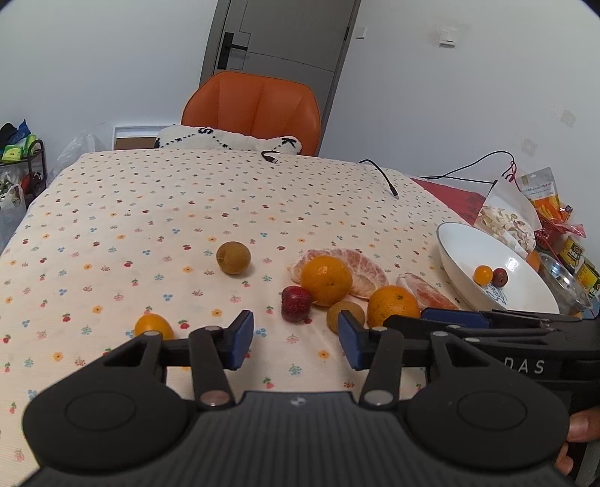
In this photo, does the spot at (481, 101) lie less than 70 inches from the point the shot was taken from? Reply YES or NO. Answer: YES.
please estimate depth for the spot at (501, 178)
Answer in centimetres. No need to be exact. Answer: 42 centimetres.
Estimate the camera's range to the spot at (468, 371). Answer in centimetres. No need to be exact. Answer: 6 centimetres.
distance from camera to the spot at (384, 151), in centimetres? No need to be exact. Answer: 135 centimetres.
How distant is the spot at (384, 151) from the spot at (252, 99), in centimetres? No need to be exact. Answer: 78 centimetres.
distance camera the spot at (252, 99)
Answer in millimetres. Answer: 885 millimetres.
